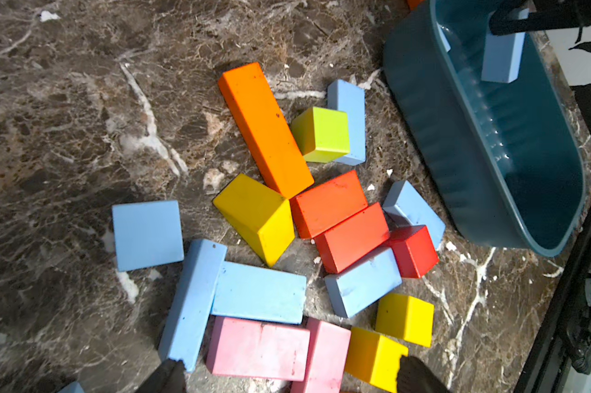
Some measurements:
(1) Tell me how long the pink bar at (253, 349) is, end to end. Answer in cm. Roughly is fine.
Solution: 6 cm
(2) depth from camera for the blue block at (149, 245)
Answer in cm. Roughly is fine.
Solution: 15 cm
